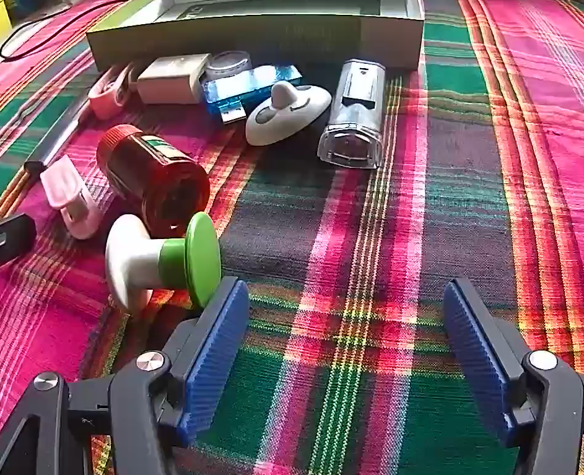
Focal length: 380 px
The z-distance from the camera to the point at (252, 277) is 0.14 metres.
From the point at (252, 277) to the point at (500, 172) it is 0.12 metres.
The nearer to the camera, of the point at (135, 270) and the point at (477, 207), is the point at (135, 270).
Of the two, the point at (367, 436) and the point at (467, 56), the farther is the point at (467, 56).
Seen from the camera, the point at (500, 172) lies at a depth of 0.15 metres.
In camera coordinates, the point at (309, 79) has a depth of 0.21 metres.
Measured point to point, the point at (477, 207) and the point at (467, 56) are 0.14 metres apart.
